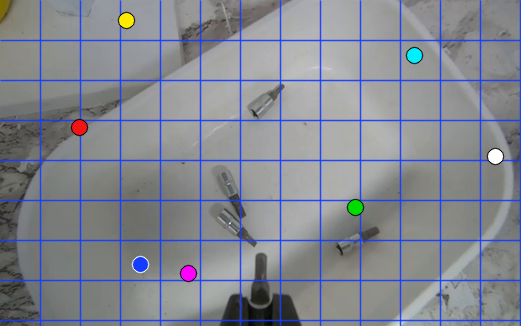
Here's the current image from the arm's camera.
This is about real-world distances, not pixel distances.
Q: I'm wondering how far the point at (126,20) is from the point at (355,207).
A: The segment joining the point at (355,207) and the point at (126,20) has a length of 22.5 cm.
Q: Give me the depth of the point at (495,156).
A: The distance between the lens and the point at (495,156) is 14.1 cm.
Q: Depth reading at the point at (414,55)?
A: The scene depth at the point at (414,55) is 15.8 cm.
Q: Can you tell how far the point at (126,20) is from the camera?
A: The camera is separated from the point at (126,20) by 19.2 cm.
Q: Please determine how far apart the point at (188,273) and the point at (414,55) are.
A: Between the point at (188,273) and the point at (414,55), the distance is 20.3 cm.
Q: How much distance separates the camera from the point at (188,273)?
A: Looking through the camera, the point at (188,273) is about 17.4 cm away.
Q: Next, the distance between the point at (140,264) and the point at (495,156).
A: The actual distance between the point at (140,264) and the point at (495,156) is close to 23.1 cm.
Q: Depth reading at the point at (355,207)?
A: From the lens, the point at (355,207) is about 19.5 cm away.
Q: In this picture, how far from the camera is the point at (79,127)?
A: The point at (79,127) lies at roughly 18.9 cm from the camera.
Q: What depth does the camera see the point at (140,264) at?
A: The photo places the point at (140,264) at a depth of 17.3 cm.
